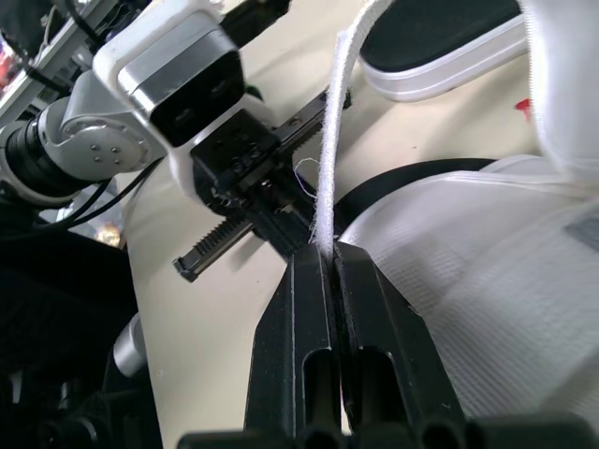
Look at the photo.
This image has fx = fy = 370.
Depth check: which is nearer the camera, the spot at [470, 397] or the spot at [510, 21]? spot at [470, 397]
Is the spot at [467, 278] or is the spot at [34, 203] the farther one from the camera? spot at [34, 203]
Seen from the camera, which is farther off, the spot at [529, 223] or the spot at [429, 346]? spot at [529, 223]
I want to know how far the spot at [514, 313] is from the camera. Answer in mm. 80
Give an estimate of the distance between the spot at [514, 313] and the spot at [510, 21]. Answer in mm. 156
